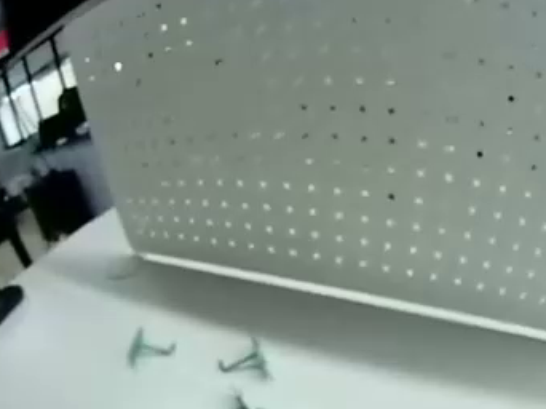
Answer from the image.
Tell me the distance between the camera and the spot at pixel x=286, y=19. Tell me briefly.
0.263 m or so.
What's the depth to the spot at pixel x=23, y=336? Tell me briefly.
It's 0.340 m away.
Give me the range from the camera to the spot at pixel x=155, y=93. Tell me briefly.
The depth is 0.347 m.
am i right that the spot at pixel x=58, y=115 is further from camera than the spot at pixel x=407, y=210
Yes.
